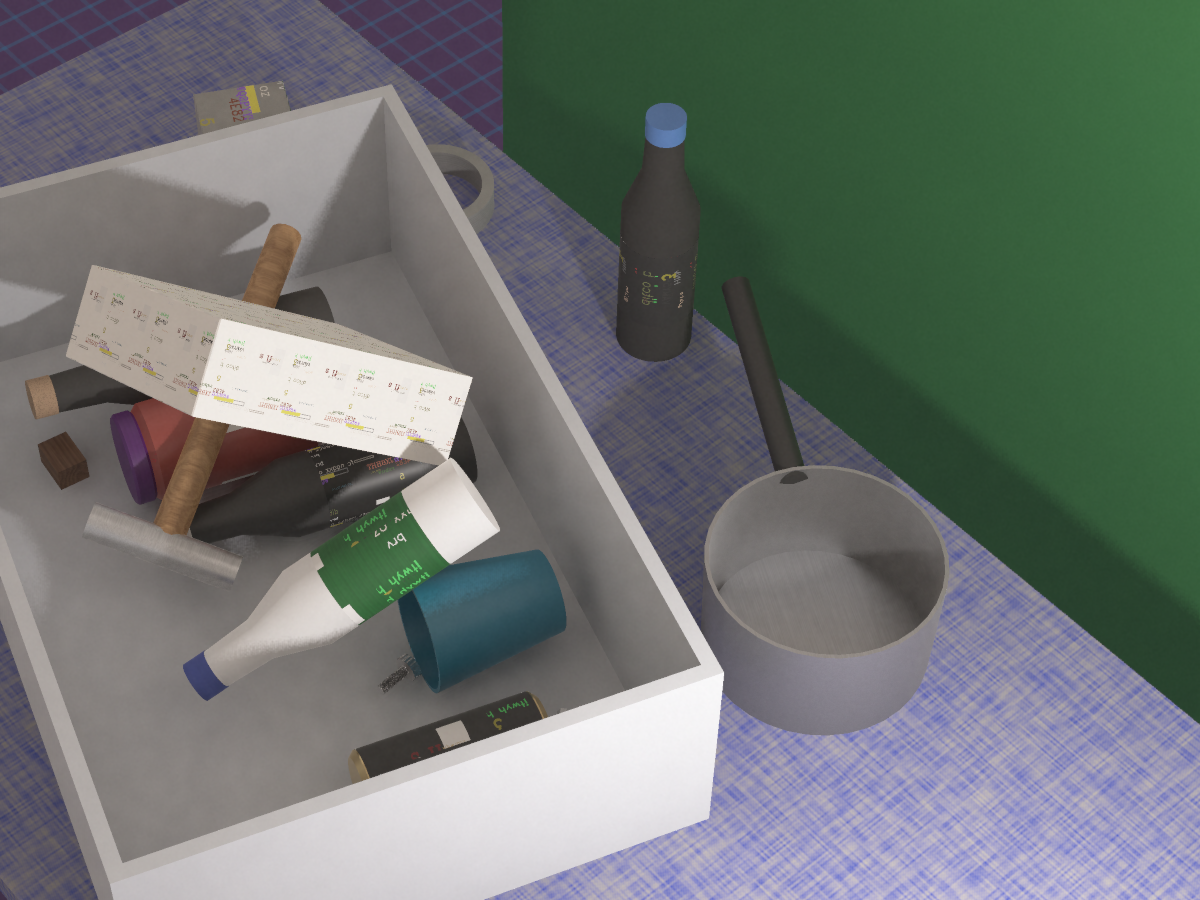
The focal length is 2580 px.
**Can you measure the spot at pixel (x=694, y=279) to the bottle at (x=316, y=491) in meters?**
approx. 0.35 m

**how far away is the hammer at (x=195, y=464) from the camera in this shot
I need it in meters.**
approx. 1.85 m

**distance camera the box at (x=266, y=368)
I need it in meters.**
approx. 1.67 m

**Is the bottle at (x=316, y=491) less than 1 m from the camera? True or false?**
false

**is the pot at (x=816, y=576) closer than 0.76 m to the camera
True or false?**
false

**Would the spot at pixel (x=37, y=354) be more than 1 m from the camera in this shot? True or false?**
true

